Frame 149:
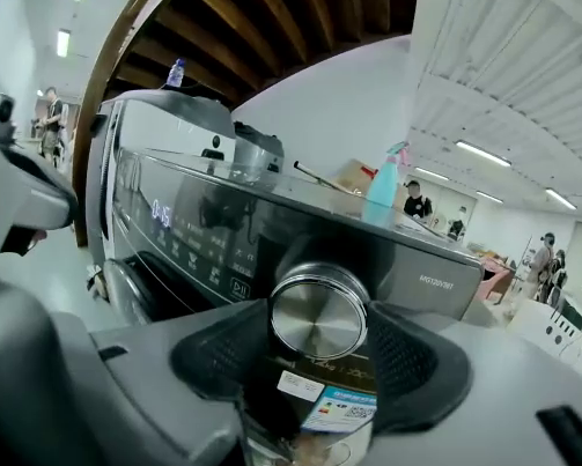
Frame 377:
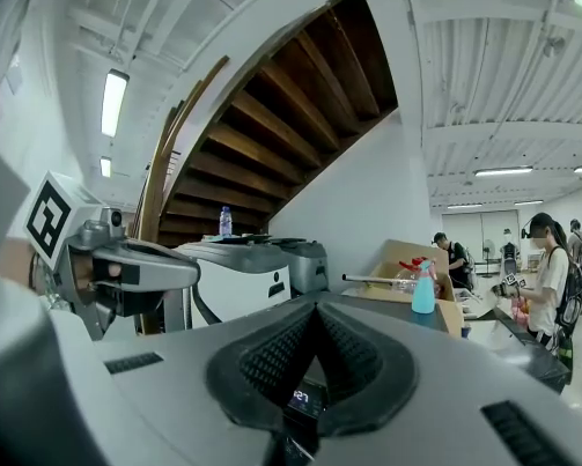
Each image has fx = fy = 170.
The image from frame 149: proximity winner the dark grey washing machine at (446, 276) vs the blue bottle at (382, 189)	dark grey washing machine
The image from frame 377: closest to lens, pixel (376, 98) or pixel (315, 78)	pixel (315, 78)
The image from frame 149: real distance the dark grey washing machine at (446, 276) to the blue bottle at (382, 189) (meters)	0.419
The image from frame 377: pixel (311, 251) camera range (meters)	1.452
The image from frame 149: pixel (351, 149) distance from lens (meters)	1.398
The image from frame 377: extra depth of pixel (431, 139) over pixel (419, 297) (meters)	1.194
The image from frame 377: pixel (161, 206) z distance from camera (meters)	1.429
